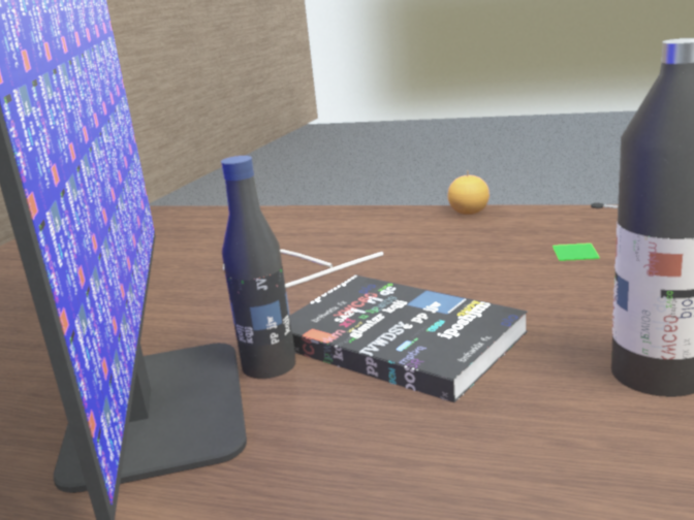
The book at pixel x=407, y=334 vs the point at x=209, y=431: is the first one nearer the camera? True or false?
false
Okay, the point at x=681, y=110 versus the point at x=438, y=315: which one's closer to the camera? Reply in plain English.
It's the point at x=681, y=110.
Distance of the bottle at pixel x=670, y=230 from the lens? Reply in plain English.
Roughly 0.600 meters from the viewpoint.
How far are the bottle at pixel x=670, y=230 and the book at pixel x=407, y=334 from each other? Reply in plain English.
Somewhere around 0.284 meters.
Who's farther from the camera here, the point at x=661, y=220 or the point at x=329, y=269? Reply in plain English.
That would be the point at x=329, y=269.
